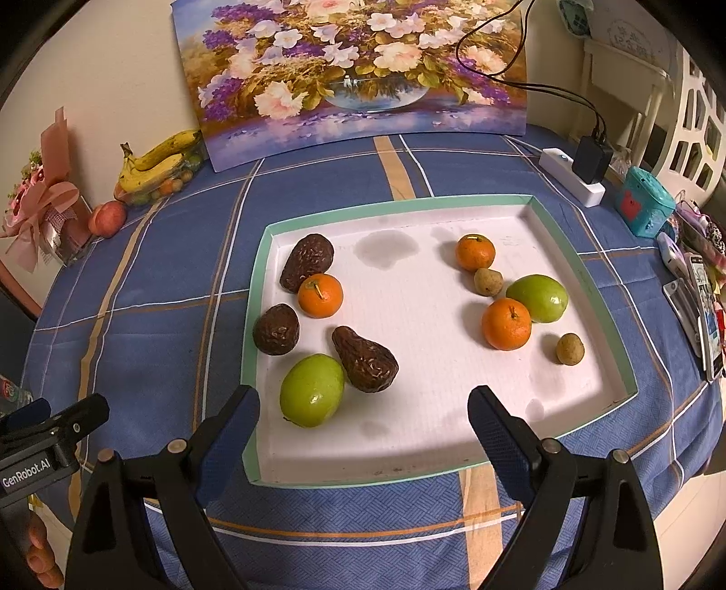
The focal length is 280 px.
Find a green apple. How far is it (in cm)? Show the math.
Position in the image: (311, 392)
Edge pixels: (284, 379), (340, 401)
Apparent span = √((340 − 284)² + (401 − 379)²) = 60 px
Physical span ≈ 3.8 cm
Distance = focal length × physical span ÷ apparent span = 280 × 3.8 ÷ 60 = 17.7 cm
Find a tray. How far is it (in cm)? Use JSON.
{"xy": [407, 293], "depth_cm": 23.4}
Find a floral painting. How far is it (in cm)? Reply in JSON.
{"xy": [276, 95], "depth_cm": 33.6}
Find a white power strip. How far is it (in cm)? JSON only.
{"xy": [553, 158], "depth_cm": 30.6}
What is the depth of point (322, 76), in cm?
32.2
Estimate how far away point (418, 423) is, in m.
0.178
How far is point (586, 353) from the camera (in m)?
0.182
